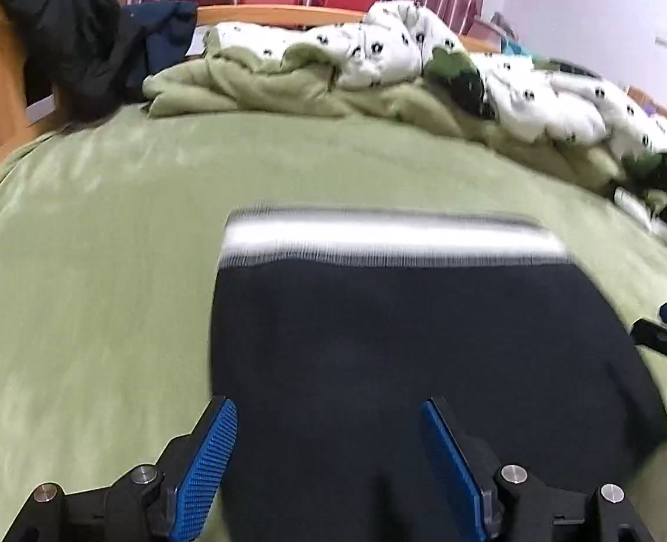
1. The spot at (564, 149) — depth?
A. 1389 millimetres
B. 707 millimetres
B. 707 millimetres
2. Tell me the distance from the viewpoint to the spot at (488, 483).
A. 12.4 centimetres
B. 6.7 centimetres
B. 6.7 centimetres
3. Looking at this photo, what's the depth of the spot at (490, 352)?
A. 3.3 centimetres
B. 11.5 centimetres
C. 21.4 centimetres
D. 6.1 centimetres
C. 21.4 centimetres
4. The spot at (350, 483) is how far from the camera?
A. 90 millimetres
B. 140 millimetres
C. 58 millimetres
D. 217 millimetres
B. 140 millimetres
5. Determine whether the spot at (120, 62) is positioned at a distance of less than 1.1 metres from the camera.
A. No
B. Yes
B. Yes
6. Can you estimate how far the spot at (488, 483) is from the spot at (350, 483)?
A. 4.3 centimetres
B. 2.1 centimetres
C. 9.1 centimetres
C. 9.1 centimetres
